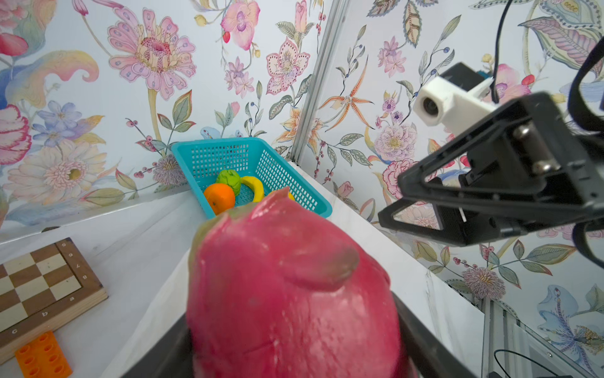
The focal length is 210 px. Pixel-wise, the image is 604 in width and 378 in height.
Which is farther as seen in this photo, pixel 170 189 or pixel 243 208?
pixel 170 189

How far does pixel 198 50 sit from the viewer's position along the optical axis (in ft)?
1.529

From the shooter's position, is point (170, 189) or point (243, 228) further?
point (170, 189)

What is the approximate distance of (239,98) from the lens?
1.968 feet

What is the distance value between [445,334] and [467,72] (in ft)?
1.639

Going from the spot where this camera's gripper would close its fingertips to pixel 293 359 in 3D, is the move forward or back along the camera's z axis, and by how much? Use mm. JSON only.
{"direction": "back", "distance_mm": 37}

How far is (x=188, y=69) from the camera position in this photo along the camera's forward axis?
47.1 cm

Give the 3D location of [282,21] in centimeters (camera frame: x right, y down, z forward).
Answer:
(-4.4, -40.3, 56.2)

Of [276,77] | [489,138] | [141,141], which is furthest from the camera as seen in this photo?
[276,77]

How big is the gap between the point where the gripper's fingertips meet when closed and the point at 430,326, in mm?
518

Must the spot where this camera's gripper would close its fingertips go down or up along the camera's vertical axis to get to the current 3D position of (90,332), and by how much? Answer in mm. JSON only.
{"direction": "down", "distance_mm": 145}

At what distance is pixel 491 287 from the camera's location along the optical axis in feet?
1.849

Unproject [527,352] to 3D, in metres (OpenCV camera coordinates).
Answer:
(0.510, 0.353, 0.473)

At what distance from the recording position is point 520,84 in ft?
1.469

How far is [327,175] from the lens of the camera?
0.834 meters

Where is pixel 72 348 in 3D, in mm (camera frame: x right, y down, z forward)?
(-301, 205, 281)

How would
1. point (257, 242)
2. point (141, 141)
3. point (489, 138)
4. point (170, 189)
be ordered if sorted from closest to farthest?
point (257, 242), point (489, 138), point (141, 141), point (170, 189)

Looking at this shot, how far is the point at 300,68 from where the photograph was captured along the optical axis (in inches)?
27.11

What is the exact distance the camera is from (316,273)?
6.7 cm

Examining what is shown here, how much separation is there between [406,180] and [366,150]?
0.599 metres

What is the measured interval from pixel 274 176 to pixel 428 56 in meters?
0.503

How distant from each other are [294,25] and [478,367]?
0.855m

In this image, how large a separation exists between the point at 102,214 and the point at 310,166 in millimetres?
648

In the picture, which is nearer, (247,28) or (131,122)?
(131,122)

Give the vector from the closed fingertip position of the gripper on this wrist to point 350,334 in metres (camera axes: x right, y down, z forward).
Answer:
(0.016, -0.010, -0.033)

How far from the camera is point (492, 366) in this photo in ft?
1.398
